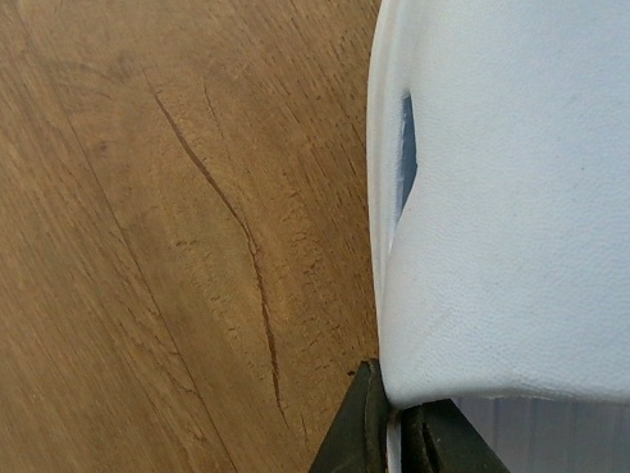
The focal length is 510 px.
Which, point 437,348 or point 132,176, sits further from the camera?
point 132,176

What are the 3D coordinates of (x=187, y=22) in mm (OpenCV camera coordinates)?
(-37, -62, 154)

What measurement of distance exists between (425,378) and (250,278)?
0.09 metres

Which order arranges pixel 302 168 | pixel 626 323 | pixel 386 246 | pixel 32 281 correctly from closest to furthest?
pixel 626 323
pixel 386 246
pixel 302 168
pixel 32 281

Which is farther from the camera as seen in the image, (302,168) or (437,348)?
(302,168)

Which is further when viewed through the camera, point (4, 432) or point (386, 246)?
point (4, 432)

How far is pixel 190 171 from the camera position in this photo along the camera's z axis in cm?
15.7

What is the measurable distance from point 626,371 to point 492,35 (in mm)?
50

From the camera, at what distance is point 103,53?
16.5 centimetres

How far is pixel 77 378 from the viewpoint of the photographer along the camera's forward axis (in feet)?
0.59

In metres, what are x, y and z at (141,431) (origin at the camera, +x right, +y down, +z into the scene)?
(-0.059, 0.067, 0.174)

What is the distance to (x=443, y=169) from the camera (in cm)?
7.8

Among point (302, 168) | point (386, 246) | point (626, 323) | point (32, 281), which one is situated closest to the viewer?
point (626, 323)

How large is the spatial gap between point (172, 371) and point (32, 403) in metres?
0.07

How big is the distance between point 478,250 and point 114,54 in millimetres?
139

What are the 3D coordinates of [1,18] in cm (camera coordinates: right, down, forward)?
(-10.4, -7.2, 17.9)

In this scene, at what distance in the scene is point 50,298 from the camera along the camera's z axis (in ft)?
0.59

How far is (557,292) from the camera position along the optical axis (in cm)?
6.3

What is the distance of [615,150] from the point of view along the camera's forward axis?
6.3 centimetres

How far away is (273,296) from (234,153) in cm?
4.3

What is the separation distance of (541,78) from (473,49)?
0.01 meters

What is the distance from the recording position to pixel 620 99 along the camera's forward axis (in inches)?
2.52

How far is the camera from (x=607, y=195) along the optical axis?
62mm
